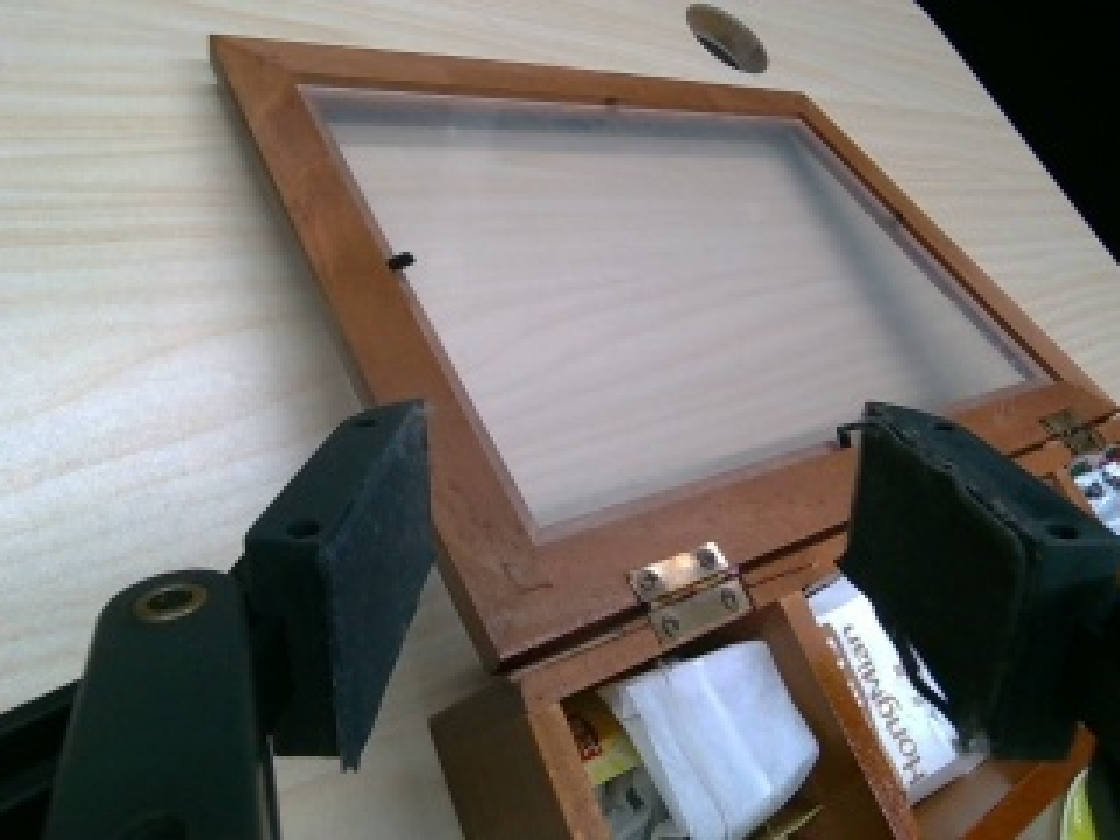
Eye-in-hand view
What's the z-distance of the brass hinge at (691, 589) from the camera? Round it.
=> 15 cm
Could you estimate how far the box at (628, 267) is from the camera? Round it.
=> 27 cm
